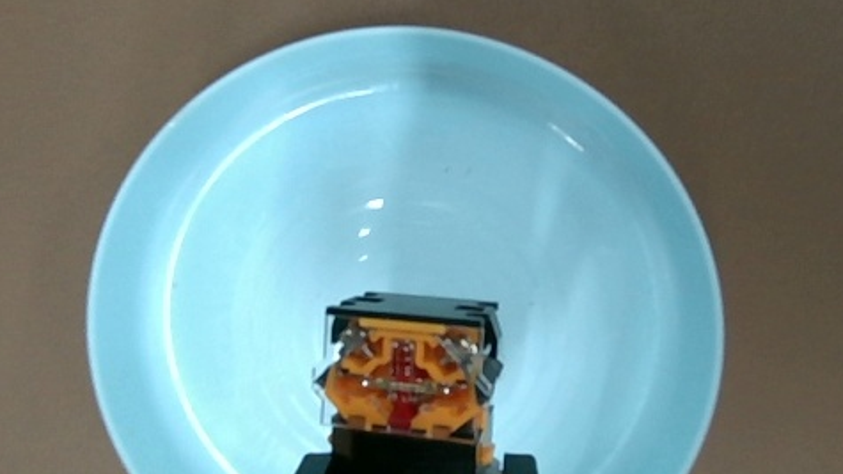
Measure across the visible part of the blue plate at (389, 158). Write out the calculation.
Real size ~ 18.0 cm
Edges: (91, 284), (717, 289)
Size in the image = sqrt((717 - 91)**2 + (289 - 284)**2) = 626 px
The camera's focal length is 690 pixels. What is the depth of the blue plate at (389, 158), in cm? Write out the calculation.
Depth = focal length * real size / size in the image = 690 * 18.0 / 626 = 19.8 cm
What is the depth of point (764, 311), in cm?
21.9
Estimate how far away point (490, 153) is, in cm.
19.9
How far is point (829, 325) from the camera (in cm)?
22.0
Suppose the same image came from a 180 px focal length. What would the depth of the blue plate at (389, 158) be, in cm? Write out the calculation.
Depth = focal length * real size / size in the image = 180 * 18.0 / 626 = 5.2 cm
